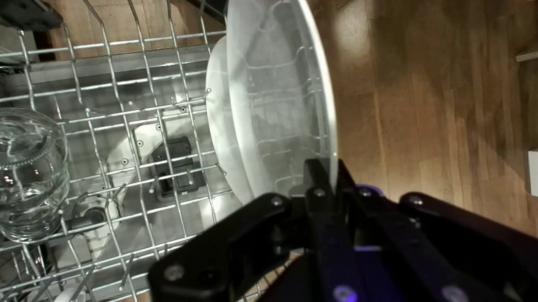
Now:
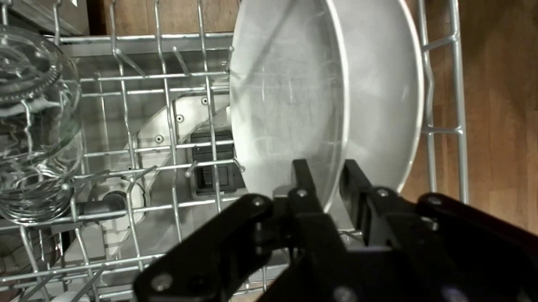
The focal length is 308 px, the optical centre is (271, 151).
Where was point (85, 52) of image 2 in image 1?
[39, 78]
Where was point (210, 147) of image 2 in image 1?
[167, 163]
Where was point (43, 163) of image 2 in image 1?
[44, 201]
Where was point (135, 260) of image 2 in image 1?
[118, 258]
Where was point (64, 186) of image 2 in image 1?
[59, 212]
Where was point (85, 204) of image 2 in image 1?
[71, 221]
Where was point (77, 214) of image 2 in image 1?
[67, 229]
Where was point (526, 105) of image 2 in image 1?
[442, 85]
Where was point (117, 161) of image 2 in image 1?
[91, 183]
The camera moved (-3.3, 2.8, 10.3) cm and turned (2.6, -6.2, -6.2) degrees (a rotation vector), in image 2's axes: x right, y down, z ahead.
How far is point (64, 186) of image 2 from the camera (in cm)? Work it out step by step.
In image 1: (59, 212)
Lens distortion: small
With the camera's turn undone = (59, 212) rotated by (-2.6, 6.2, 6.2) degrees = (98, 202)
Parallax in x = 98 - 64 = 34 px
Pixels from centre = 98 - 271 = -173 px
Depth = (focal length · move right - pixels from centre · move ahead) / parallax = (308 · (-3.3) - (-173) · 10.3) / 34 = (-1016.4 - (-1781.9)) / 34 = 765.5 / 34 = 22.5 cm
